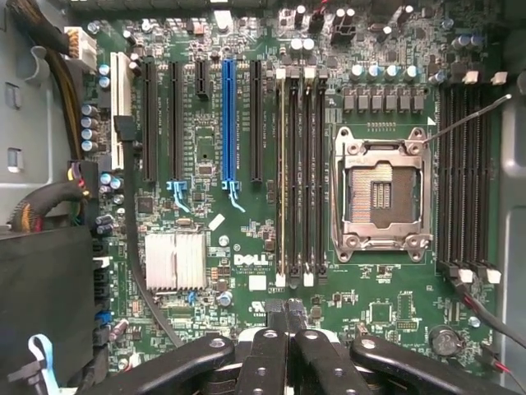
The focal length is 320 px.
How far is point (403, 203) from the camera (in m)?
0.245
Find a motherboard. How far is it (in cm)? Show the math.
Location: (294, 180)
Edges: (101, 186), (497, 186)
Span in the image = 497 - 101 = 396 px
Physical span ≈ 30.2 cm
Depth = focal length * physical span / span in the image = 320 * 30.2 / 396 = 24.4 cm
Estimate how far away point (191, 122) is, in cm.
24.9
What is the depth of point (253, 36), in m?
0.245
